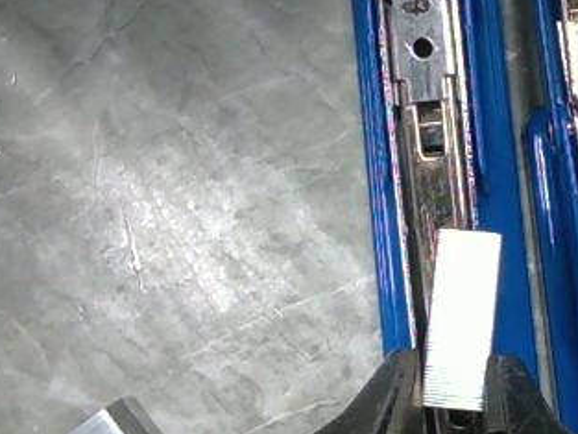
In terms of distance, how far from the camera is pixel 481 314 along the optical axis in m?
0.144

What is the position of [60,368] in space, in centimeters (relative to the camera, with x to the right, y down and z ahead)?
(-5.3, 3.7, 20.9)

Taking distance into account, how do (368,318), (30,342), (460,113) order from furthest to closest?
1. (30,342)
2. (368,318)
3. (460,113)

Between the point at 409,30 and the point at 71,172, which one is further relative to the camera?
the point at 71,172

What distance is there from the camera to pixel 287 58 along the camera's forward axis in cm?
19.0

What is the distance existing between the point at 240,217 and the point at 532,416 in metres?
0.105

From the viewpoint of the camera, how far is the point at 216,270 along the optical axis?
19.7cm

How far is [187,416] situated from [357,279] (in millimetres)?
54

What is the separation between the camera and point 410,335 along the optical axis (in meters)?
0.162

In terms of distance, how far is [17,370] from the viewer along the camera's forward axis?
0.212 meters

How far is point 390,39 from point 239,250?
0.212ft

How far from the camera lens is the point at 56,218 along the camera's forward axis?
207mm

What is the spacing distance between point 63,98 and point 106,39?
1.7 cm

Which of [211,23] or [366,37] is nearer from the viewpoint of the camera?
[366,37]

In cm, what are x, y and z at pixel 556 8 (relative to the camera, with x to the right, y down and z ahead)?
(5.3, -4.2, 15.5)

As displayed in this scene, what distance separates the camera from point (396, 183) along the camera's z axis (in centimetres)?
16.0

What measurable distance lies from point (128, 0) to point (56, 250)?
0.060 meters

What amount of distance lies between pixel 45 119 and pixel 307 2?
6.7 cm

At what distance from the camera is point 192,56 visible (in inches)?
7.69

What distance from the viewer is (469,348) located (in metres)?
0.146

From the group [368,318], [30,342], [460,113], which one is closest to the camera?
[460,113]

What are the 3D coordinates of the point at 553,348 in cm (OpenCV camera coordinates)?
(5.8, 2.9, 16.9)

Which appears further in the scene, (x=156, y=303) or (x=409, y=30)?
(x=156, y=303)
